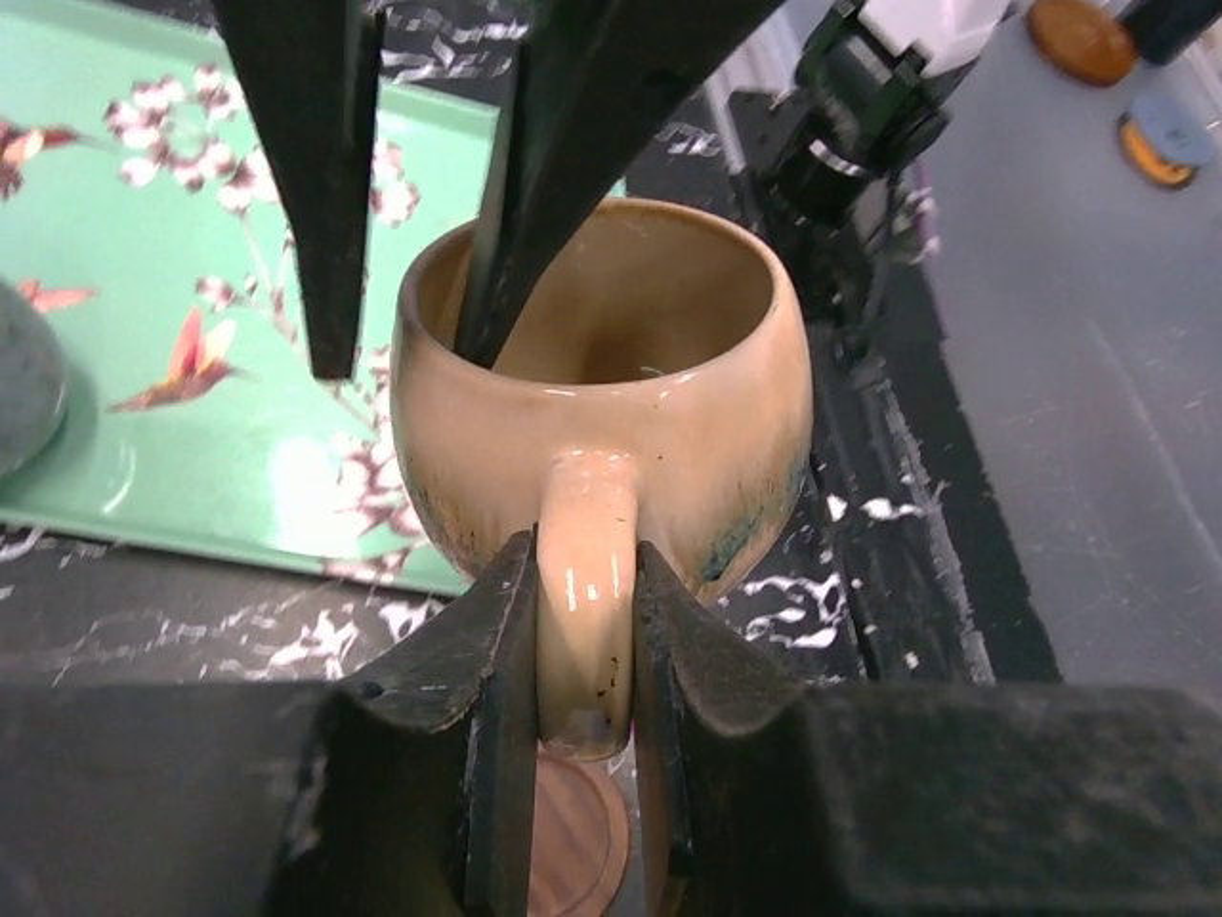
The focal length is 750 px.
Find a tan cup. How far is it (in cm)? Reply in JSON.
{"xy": [642, 411], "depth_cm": 13.4}
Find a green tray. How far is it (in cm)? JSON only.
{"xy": [201, 444], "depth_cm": 36.5}
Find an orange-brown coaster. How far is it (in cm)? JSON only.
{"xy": [579, 854], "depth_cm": 33.4}
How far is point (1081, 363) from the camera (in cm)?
53.9
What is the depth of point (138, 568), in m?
0.34
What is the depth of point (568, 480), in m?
0.13
